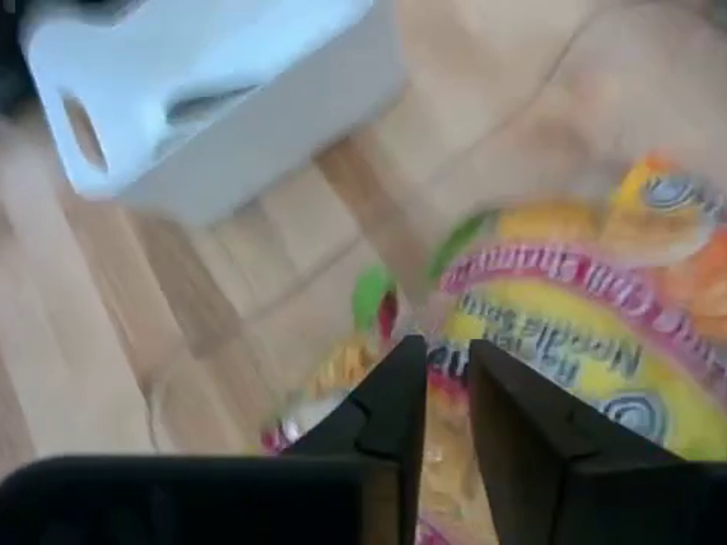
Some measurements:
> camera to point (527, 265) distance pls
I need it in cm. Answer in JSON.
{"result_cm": 16.6}
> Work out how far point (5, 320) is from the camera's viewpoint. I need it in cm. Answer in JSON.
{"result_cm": 38.0}
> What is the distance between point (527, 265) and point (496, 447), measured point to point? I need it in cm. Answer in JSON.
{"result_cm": 9.9}
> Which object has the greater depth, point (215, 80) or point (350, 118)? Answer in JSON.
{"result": "point (215, 80)"}
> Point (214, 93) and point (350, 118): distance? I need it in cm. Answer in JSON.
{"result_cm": 11.2}
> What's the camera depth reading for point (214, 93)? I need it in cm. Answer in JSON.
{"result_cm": 35.2}
